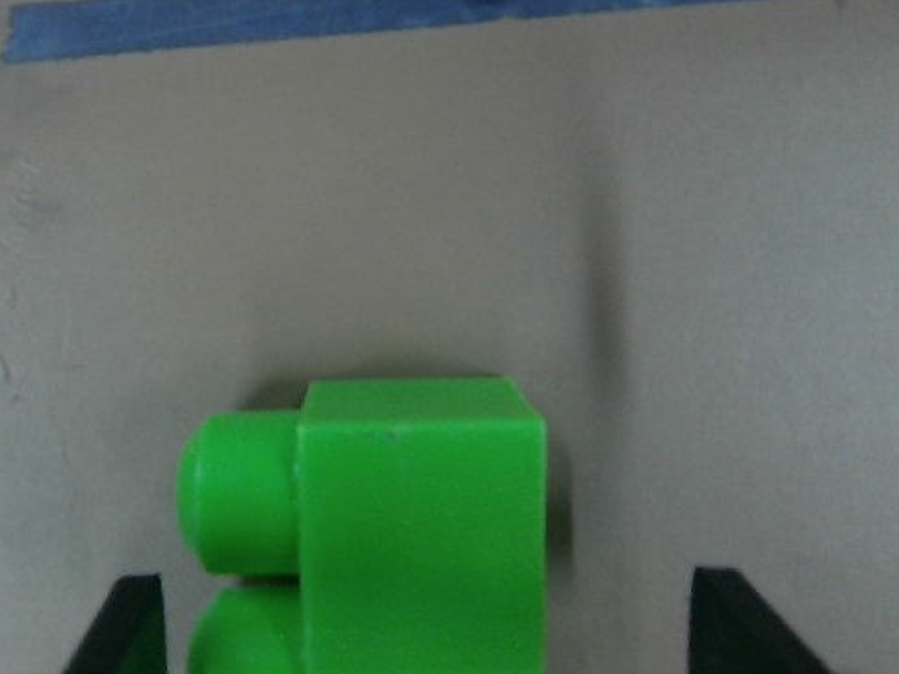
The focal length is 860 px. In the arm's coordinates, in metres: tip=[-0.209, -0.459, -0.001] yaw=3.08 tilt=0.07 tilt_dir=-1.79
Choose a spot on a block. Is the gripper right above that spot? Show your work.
Block: pixel (411, 550)
Going straight down, the gripper lands at: (422, 591)
Offset right in the image ≈ -0.004 m
Offset up in the image ≈ 0.018 m
Image right, in the arm's axes = (cos(yaw), sin(yaw)) = (cos(3.08), sin(3.08)) = (-0.998, 0.062)
Image up, in the arm's axes = (-sin(yaw), cos(yaw)) = (-0.062, -0.998)
Move = offset right · image right + offset up · image up = -0.004 · (-0.998, 0.062) + 0.018 · (-0.062, -0.998) = (0.003, -0.018) m
Target = tip + move = (-0.209, -0.459) + (0.003, -0.018) = (-0.206, -0.477) m
Distance to move = √(0.003² + (-0.018)²) = 0.018 m
Lined up (within 0.02 m)? 0.018 < 0.02, so yes
